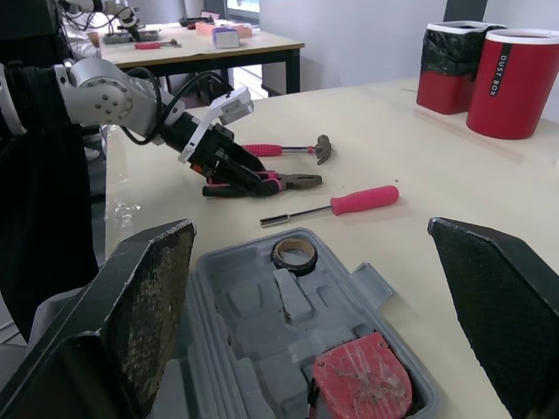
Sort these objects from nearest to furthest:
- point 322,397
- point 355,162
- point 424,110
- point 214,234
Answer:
point 322,397
point 214,234
point 355,162
point 424,110

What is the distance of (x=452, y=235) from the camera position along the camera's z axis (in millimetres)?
89

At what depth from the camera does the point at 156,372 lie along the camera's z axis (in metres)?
0.070

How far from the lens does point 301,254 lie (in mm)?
338

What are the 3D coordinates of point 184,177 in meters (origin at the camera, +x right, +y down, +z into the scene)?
(-0.134, -0.044, 0.487)

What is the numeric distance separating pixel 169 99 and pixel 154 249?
0.368m

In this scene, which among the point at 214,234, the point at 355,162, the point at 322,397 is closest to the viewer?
the point at 322,397

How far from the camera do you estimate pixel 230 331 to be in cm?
25.6

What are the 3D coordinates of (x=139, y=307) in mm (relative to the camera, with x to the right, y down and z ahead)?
(-27, 19, 65)

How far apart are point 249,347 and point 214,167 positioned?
228mm

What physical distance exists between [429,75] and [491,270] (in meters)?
0.738

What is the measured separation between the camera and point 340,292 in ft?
0.968

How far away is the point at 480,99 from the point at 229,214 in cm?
49.6

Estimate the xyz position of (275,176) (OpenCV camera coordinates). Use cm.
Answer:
(-0.5, -4.0, 43.9)

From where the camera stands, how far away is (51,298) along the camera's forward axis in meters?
0.274

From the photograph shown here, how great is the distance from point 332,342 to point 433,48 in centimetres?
64.4

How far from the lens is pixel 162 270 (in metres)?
0.076

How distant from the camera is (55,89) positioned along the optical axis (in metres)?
0.335

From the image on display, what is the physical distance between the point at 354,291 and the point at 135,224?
0.255m

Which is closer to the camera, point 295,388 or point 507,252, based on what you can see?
point 507,252

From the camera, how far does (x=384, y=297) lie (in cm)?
27.7

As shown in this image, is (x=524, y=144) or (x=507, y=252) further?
(x=524, y=144)

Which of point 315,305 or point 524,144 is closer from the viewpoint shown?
point 315,305
